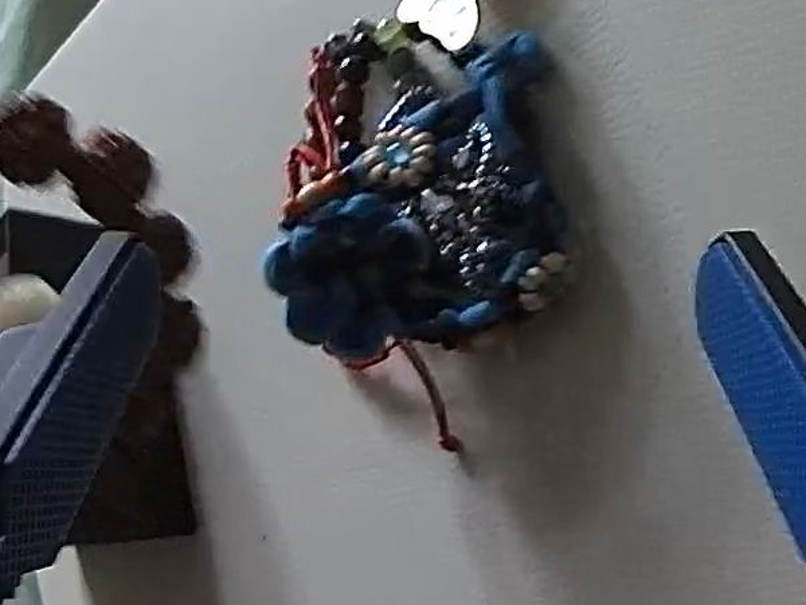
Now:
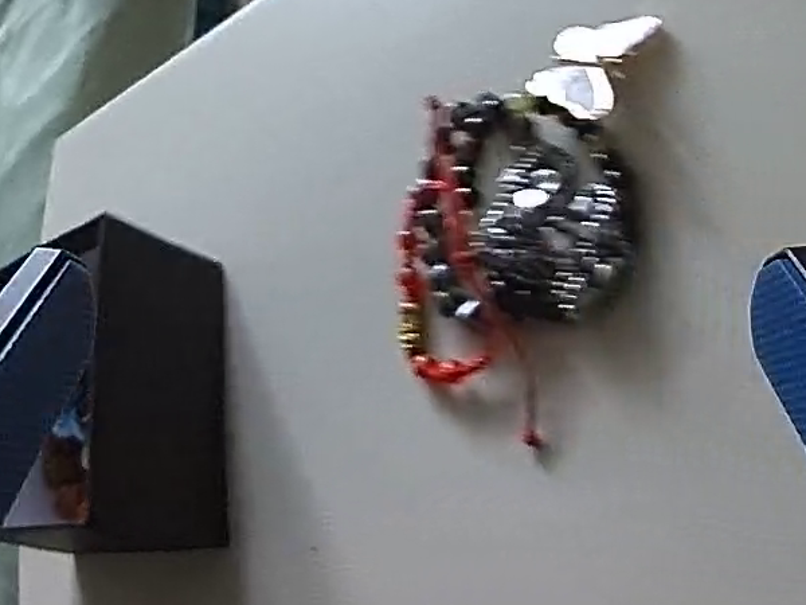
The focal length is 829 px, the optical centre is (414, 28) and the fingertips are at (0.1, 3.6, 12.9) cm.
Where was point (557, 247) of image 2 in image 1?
[450, 212]
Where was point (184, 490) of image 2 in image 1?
[146, 483]
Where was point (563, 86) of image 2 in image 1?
[431, 8]
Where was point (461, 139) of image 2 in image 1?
[338, 83]
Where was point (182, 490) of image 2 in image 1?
[144, 483]
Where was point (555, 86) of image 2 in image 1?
[424, 9]
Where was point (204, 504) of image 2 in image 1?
[168, 496]
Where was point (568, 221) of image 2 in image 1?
[456, 180]
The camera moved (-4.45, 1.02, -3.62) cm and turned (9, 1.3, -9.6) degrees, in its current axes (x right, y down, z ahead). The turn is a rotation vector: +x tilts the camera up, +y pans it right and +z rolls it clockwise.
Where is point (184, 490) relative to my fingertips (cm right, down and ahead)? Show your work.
Match in image 1: (146, 483)
Lens distortion: too large to triangulate
Estimated depth ≈ 23.8 cm
Right of the camera ≈ -7.7 cm
Down from the camera ≈ 15.4 cm
From the fingertips = (right, down, depth) − fingertips = (-7.7, 15.4, 23.8) − (0.1, 3.6, 12.9) = (-7.8, 11.8, 10.9) cm
Between the fingers? no
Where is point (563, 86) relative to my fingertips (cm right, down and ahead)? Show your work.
Match in image 1: (431, 8)
Lens distortion: small
Without the rotation = (431, 8) rotated by (-9, -1.3, 9.6) degrees = (404, 140)
Parallax in x = 404 − 563 = -159 px
Pixels from centre = 404 − 414 = -10 px
Depth = (focal length × move right − pixels from centre × move ahead) / parallax = (829 × (-4.45) − (-10) × (-3.62)) / (-159) = (-3689.05 − 36.2) / (-159) = -3725.25 / (-159) = 23.4 cm
Right of the camera = (x − centre x) × depth / focal length = (563 − 414) × 23.4 / 829 = 4.2 cm
Down from the camera = (y − centre y) × depth / focal length = (86 − 28) × 23.4 / 829 = 1.6 cm
From the fingertips = (right, down, depth) − fingertips = (4.2, 1.6, 23.4) − (0.1, 3.6, 12.9) = (4.1, -2.0, 10.5) cm
Between the fingers? no
